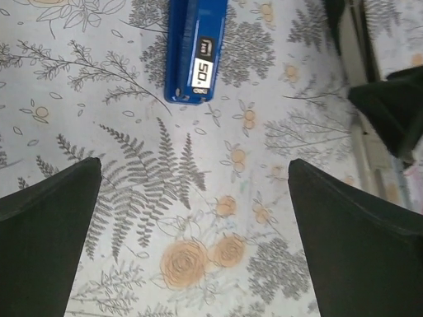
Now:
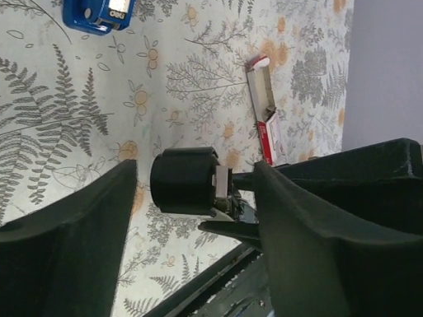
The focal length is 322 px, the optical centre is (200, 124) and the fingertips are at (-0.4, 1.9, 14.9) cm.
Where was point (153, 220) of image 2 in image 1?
[254, 275]
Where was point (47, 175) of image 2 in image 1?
[152, 224]
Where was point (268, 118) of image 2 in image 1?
[402, 170]
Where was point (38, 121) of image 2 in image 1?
[145, 179]
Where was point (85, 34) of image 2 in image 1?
[183, 106]
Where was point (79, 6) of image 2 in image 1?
[175, 85]
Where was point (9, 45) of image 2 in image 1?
[124, 122]
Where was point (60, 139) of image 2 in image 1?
[163, 194]
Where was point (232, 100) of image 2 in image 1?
[349, 153]
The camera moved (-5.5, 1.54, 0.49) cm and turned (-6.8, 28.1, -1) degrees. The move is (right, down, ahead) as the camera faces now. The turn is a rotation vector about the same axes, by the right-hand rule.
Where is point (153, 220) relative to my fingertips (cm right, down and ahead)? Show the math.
Match in image 1: (254, 275)
Lens distortion: small
Without the rotation = (254, 275) rotated by (6.8, -28.1, 1) degrees = (90, 235)
Disparity in x = 90 − 153 = -63 px
Pixels from centre = 90 − 200 = -110 px
Depth = (focal length × move right − pixels from centre × move ahead) ÷ disparity = (322 × (-5.5) − (-110) × 0.49) ÷ (-63) = (-1771 − (-53.9)) ÷ (-63) = -1717.1 ÷ (-63) = 27.3 cm
Right of the camera = (x − centre x) × depth ÷ focal length = (153 − 200) × 27.3 ÷ 322 = -4.0 cm
Down from the camera = (y − centre y) × depth ÷ focal length = (220 − 124) × 27.3 ÷ 322 = 8.1 cm
From the fingertips = (right, down, depth) − fingertips = (-4.0, 8.1, 27.3) − (-0.4, 1.9, 14.9) = (-3.6, 6.2, 12.4) cm
Is that point where the fingertips would close? no
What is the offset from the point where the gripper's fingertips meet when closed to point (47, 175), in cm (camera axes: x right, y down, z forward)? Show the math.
Match in image 1: (152, 224)
Lens distortion: small
Without the rotation = (152, 224) rotated by (6.8, -28.1, 1) degrees = (-36, 198)
Disparity in x = -36 − 47 = -83 px
Pixels from centre = -36 − 200 = -236 px
Depth = (focal length × move right − pixels from centre × move ahead) ÷ disparity = (322 × (-5.5) − (-236) × 0.49) ÷ (-83) = (-1771 − (-115.64)) ÷ (-83) = -1655.36 ÷ (-83) = 19.9 cm
Right of the camera = (x − centre x) × depth ÷ focal length = (47 − 200) × 19.9 ÷ 322 = -9.5 cm
Down from the camera = (y − centre y) × depth ÷ focal length = (175 − 124) × 19.9 ÷ 322 = 3.2 cm
From the fingertips = (right, down, depth) − fingertips = (-9.5, 3.2, 19.9) − (-0.4, 1.9, 14.9) = (-9.1, 1.3, 5.0) cm
Is that point where the fingertips would close? no
